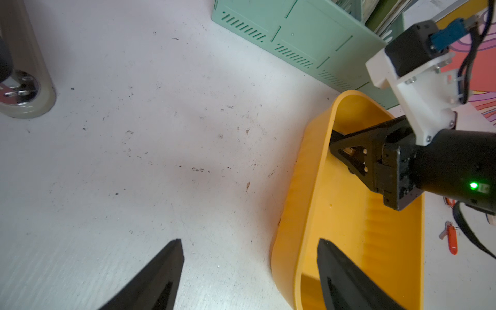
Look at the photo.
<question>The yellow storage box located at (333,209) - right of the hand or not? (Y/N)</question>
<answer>Y</answer>
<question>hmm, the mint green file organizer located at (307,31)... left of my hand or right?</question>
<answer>right</answer>
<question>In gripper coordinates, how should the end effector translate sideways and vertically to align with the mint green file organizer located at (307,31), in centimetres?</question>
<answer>right by 7.3 cm; up by 11.6 cm</answer>
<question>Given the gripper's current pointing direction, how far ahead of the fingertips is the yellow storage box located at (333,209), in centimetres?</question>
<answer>11.9 cm</answer>
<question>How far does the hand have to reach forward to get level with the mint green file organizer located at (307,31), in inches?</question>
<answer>7.6 in</answer>
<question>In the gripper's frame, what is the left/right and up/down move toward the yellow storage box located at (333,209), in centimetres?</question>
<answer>right by 11.7 cm; down by 8.7 cm</answer>
